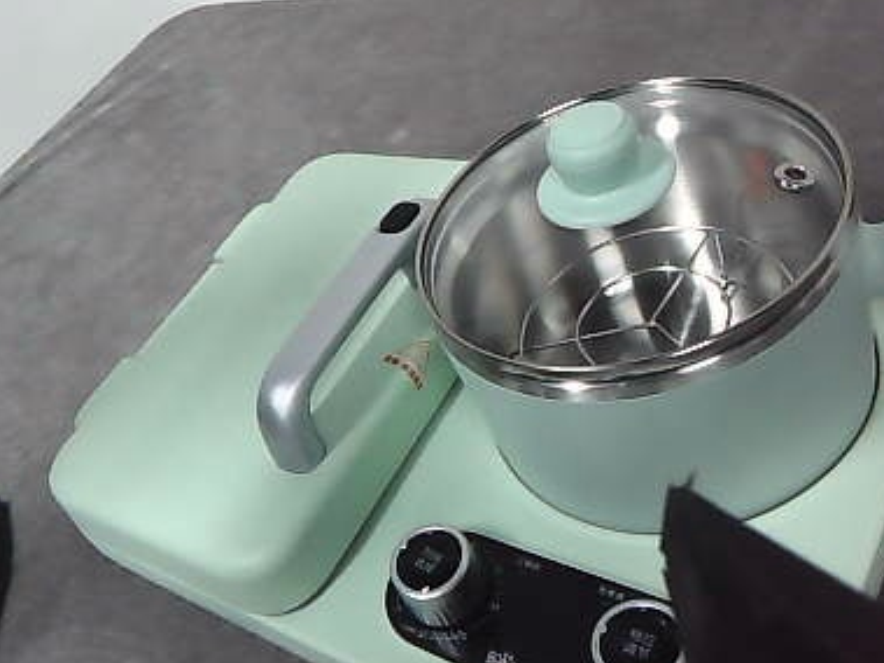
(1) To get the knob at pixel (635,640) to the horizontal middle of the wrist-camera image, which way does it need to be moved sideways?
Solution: Left.
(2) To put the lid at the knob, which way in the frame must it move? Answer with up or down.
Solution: Down.
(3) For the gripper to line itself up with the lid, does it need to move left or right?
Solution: Right.
